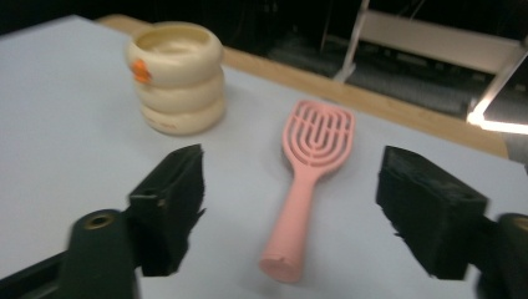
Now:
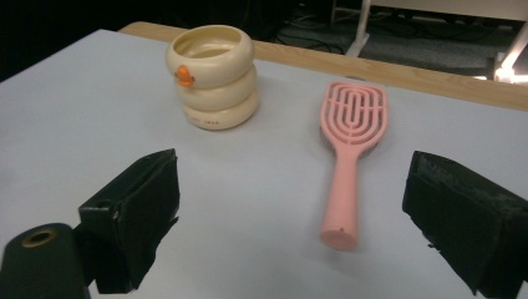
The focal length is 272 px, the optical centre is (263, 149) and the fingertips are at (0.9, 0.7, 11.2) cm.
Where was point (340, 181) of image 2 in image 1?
[292, 204]
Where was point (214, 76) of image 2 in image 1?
[174, 75]
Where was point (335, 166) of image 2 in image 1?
[291, 187]
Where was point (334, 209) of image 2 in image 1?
[279, 236]
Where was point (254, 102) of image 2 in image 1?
[219, 111]
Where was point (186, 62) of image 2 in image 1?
[145, 57]
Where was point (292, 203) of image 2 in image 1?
[238, 223]
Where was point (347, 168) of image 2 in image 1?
[302, 191]
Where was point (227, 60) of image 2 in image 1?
[191, 60]
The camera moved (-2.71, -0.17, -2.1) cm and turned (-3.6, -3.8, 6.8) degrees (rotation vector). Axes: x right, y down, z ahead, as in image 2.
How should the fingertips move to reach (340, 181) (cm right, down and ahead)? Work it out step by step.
Same point in image 1: (292, 204)
Lens distortion: small
Corrected for the turn = (292, 204) rotated by (3.6, 3.8, -6.8) degrees = (315, 182)
Shift in x = 315 - 340 = -25 px
Pixels from centre = 315 - 263 = 52 px
Depth = (focal length * move right - pixels from centre * move ahead) / shift = (272 * (-2.71) - 52 * (-2.1)) / (-25) = (-737.12 - (-109.2)) / (-25) = -627.92 / (-25) = 25.1 cm
Right of the camera = (x - centre x) * depth / focal length = (340 - 263) * 25.1 / 272 = 7.1 cm
Down from the camera = (y - centre y) * depth / focal length = (181 - 149) * 25.1 / 272 = 3.0 cm
From the fingertips = (right, down, depth) - fingertips = (7.1, 3.0, 25.1) - (0.9, 0.7, 11.2) = (6.2, 2.3, 13.9) cm
Would closing now pinch that exact spot? no
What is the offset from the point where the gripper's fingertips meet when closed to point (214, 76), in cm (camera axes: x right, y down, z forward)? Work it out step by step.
Same point in image 1: (174, 75)
Lens distortion: small
Corrected for the turn = (174, 75) rotated by (3.6, 3.8, -6.8) degrees = (183, 68)
Shift in x = 183 - 214 = -31 px
Pixels from centre = 183 - 263 = -80 px
Depth = (focal length * move right - pixels from centre * move ahead) / shift = (272 * (-2.71) - (-80) * (-2.1)) / (-31) = (-737.12 - 168) / (-31) = -905.12 / (-31) = 29.2 cm
Right of the camera = (x - centre x) * depth / focal length = (214 - 263) * 29.2 / 272 = -5.3 cm
Down from the camera = (y - centre y) * depth / focal length = (76 - 149) * 29.2 / 272 = -7.8 cm
From the fingertips = (right, down, depth) - fingertips = (-5.3, -7.8, 29.2) - (0.9, 0.7, 11.2) = (-6.2, -8.5, 18.0) cm
Would closing now pinch that exact spot? no
